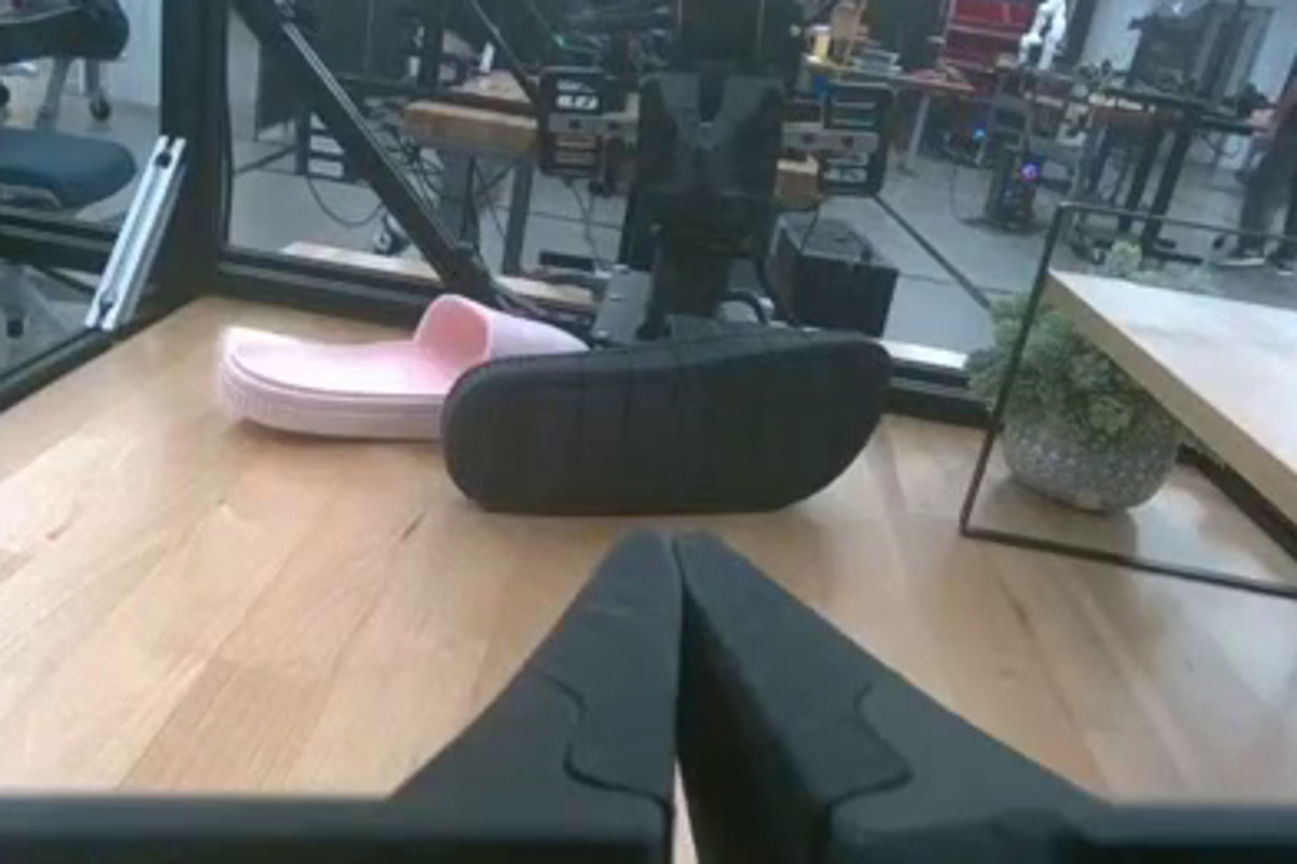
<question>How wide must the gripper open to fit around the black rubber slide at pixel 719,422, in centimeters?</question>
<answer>~8.6 cm</answer>
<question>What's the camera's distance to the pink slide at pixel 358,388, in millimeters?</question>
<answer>~568 mm</answer>
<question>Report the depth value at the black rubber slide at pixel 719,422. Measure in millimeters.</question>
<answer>~528 mm</answer>
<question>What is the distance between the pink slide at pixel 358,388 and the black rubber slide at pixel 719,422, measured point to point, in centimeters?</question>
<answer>~18.8 cm</answer>
